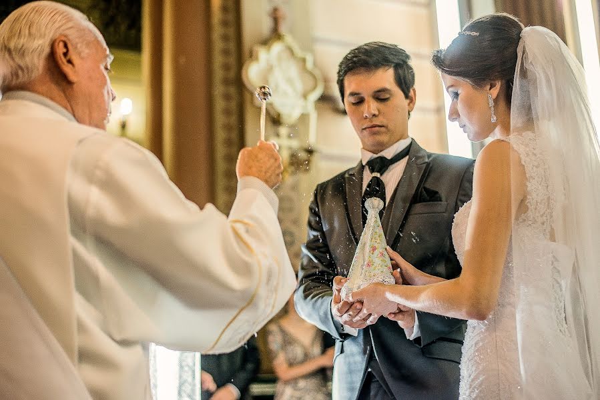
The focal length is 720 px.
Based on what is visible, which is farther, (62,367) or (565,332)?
(565,332)

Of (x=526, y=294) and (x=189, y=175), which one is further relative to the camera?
(x=189, y=175)

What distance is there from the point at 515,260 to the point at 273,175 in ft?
2.50

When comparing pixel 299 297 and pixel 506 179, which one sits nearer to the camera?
pixel 506 179

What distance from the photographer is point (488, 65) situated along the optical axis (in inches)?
94.4

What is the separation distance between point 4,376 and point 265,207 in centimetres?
79

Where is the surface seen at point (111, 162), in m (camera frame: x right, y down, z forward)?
(-0.46, -0.09, 1.77)

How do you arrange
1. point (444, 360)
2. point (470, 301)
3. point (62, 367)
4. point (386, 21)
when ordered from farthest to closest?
1. point (386, 21)
2. point (444, 360)
3. point (470, 301)
4. point (62, 367)

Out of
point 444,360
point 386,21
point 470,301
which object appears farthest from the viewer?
point 386,21

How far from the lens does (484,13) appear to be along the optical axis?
371 cm

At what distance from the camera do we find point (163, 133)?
5.06 meters

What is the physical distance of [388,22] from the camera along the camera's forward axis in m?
4.75

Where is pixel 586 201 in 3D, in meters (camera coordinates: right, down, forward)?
(0.89, 0.01, 2.24)

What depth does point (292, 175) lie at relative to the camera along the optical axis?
4.84 m

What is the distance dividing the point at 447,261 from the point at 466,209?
0.30 metres

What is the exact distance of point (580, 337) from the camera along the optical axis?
2.18 m

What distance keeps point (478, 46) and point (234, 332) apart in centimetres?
126

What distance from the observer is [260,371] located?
437 cm

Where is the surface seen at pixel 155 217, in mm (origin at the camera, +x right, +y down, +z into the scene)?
(-353, 43, 1766)

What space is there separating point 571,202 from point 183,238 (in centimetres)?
122

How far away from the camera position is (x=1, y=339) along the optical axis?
1715 millimetres

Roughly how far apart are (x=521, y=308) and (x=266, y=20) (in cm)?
348

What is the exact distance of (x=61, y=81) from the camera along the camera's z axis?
2.06 metres
